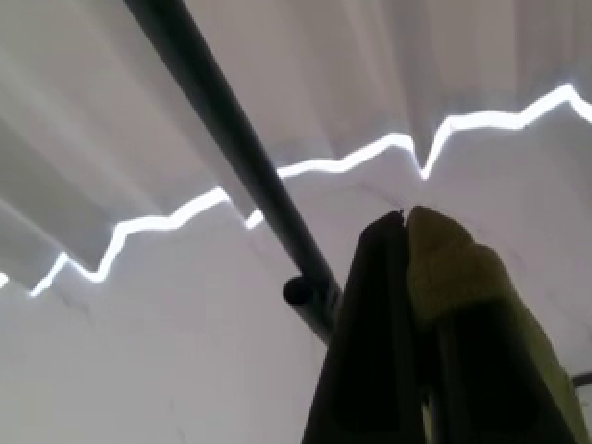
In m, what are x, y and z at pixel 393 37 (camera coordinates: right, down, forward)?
(0.166, -0.314, 1.065)

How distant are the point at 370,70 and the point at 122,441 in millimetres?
891

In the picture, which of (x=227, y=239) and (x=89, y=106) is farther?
(x=227, y=239)

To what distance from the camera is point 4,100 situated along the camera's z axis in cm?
115.7

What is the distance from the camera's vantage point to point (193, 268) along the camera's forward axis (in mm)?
1430

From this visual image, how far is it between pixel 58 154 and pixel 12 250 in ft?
0.969

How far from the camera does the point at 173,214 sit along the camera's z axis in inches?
58.82

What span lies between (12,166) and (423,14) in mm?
828

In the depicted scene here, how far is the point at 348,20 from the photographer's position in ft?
3.547

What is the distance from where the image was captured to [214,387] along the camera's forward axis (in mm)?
1272

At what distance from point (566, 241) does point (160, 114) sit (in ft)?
2.676

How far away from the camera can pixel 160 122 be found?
120.4cm

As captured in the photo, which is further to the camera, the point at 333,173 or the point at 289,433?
the point at 333,173

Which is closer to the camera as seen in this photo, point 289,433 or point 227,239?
point 289,433

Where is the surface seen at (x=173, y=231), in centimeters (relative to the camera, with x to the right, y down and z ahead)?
(-28.4, 2.5, 149.4)

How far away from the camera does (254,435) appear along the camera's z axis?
1195mm

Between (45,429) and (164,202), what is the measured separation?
551mm

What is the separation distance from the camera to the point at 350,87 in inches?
48.25

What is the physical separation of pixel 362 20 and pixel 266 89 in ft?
0.786

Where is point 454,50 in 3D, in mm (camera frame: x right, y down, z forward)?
(304, -327, 1182)

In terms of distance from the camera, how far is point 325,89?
1224 millimetres
